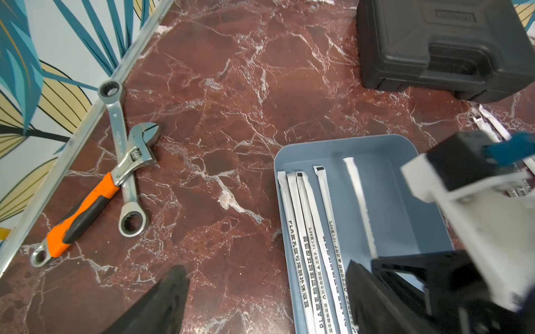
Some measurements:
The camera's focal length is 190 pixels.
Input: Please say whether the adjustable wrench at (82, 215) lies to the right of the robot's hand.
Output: No
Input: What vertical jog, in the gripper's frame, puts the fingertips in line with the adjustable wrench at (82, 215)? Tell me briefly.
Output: Shift 6.4cm down.
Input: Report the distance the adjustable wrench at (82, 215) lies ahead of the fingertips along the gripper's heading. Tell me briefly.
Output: About 11.5cm along the axis.
